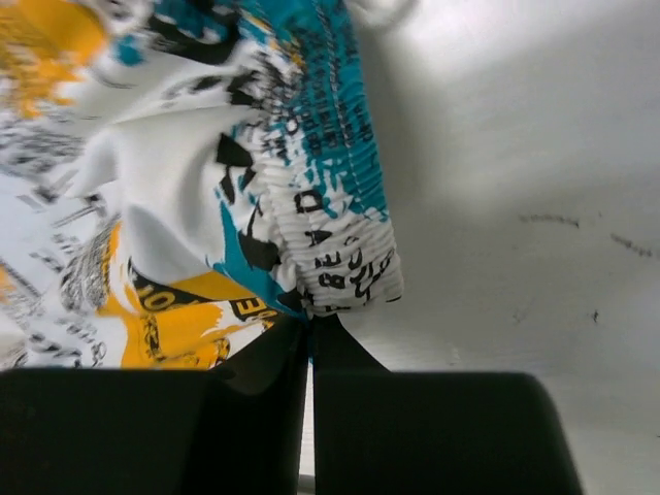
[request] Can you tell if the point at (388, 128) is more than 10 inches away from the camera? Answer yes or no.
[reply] No.
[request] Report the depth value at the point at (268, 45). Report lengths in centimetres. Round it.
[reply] It's about 10 centimetres away.
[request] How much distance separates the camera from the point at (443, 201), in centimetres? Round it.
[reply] I'd estimate 12 centimetres.
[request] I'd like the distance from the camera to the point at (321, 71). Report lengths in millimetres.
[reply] The depth is 97 millimetres.
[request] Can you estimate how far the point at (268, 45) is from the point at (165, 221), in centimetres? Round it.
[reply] About 6 centimetres.
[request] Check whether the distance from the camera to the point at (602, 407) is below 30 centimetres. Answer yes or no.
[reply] Yes.
